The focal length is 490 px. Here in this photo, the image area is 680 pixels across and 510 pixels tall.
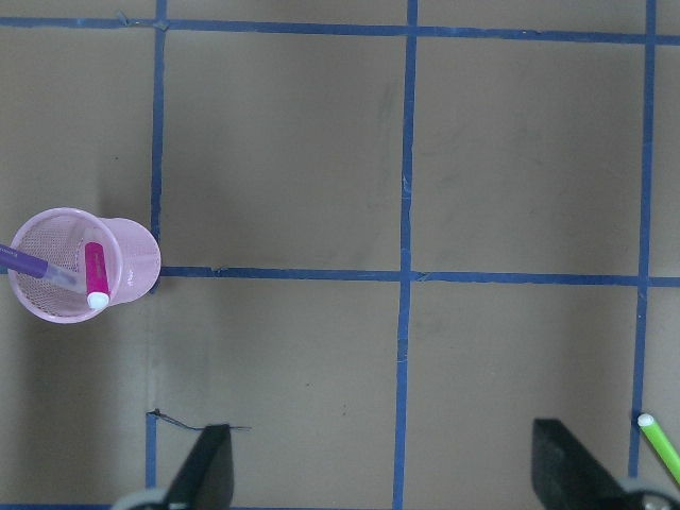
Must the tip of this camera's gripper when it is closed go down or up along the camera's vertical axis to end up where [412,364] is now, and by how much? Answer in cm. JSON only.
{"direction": "down", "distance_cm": 5.1}

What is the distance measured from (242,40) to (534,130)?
0.975 ft

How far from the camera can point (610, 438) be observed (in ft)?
1.63

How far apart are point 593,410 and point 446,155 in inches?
11.59

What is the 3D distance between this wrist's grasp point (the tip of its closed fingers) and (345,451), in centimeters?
35.8

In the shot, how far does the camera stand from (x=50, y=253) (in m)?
0.43

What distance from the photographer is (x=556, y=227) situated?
1.601 feet

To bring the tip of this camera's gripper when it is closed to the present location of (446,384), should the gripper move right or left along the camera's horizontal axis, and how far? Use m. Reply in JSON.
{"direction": "right", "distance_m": 0.092}

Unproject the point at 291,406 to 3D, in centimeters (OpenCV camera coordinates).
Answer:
(-5.0, 15.0, 48.9)

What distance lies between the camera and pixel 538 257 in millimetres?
489

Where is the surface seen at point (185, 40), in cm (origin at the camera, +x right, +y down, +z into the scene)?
(-15.1, -20.7, 47.6)

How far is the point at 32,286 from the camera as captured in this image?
399 millimetres

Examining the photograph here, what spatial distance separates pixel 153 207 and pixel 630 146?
1.549 feet

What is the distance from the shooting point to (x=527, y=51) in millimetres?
482

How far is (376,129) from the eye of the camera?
1.582 feet

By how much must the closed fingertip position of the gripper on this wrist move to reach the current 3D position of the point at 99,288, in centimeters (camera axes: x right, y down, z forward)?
(-20.1, -3.2, 22.5)

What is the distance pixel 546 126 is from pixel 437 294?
197 millimetres

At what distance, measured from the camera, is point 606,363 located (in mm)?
493

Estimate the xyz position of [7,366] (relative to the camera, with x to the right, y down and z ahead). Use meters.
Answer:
(-0.328, 0.109, 0.482)

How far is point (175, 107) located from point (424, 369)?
0.35 metres

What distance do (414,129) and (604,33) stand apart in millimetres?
209

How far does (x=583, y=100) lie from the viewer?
1.591 ft
